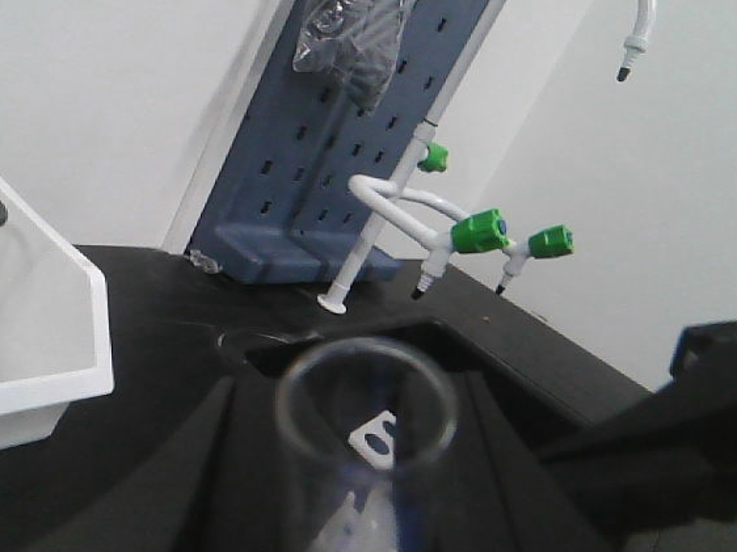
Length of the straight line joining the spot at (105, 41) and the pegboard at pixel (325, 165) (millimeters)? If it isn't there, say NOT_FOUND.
381
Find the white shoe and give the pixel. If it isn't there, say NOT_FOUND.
NOT_FOUND
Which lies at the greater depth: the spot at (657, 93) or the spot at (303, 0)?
spot at (657, 93)
